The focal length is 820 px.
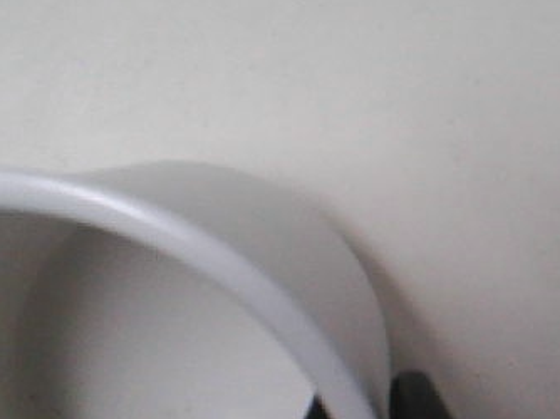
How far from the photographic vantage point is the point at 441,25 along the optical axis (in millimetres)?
197

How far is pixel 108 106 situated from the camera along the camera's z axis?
0.664ft

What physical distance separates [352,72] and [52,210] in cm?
12.1

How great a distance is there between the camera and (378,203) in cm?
19.4

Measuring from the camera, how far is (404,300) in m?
0.191

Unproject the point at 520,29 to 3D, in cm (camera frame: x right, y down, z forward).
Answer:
(5.8, -4.4, 19.5)

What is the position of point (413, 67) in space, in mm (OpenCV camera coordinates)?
(32, -34, 197)

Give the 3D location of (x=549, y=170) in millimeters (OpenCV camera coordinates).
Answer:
(64, -9, 191)

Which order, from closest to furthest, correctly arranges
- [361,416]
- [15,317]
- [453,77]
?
1. [361,416]
2. [15,317]
3. [453,77]

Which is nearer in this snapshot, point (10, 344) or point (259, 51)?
point (10, 344)

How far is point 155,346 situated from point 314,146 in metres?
0.059

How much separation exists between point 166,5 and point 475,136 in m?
0.081

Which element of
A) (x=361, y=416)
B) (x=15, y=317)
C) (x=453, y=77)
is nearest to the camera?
(x=361, y=416)

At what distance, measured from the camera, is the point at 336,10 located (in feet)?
0.656

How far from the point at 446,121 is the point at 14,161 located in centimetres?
10.3

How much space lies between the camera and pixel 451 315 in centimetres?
19.0

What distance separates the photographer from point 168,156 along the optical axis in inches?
7.85

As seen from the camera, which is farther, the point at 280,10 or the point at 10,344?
the point at 280,10

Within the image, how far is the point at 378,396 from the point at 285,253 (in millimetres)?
71

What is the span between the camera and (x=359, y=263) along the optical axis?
7.59 inches

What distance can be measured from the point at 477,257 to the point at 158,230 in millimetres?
119

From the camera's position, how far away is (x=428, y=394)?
106 millimetres

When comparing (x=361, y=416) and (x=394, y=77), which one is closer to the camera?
(x=361, y=416)
